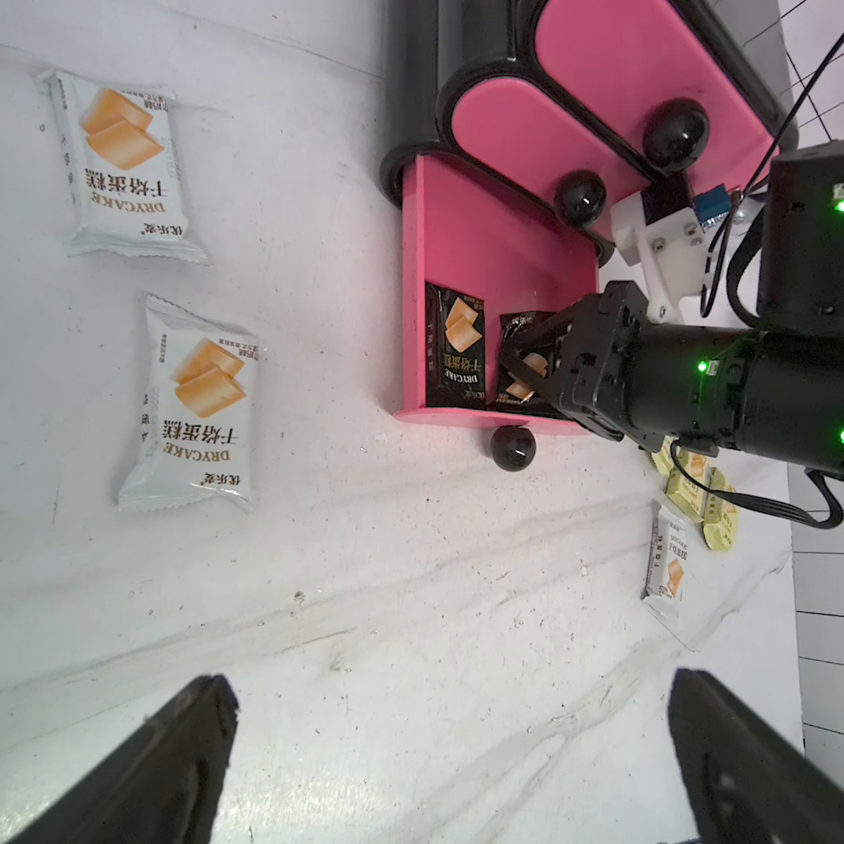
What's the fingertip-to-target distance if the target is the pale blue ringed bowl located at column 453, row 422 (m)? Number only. no pale blue ringed bowl in this image
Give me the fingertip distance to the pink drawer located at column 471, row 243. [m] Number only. 0.263
